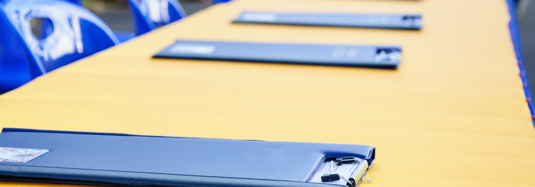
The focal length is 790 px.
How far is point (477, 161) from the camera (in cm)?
72.6
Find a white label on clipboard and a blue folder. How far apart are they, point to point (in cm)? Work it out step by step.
White label on clipboard: at (193, 49), depth ≈ 106.0 cm
Blue folder: at (287, 53), depth ≈ 103.4 cm
Offset in the image plane ≈ 12.5 cm
Depth offset = 106.0 - 103.4 = 2.6 cm
Straight-line distance = sqrt(offset in the image plane^2 + depth offset^2) = sqrt(12.5^2 + 2.6^2) = 12.8 cm
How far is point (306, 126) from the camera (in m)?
0.797
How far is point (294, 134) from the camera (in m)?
0.778
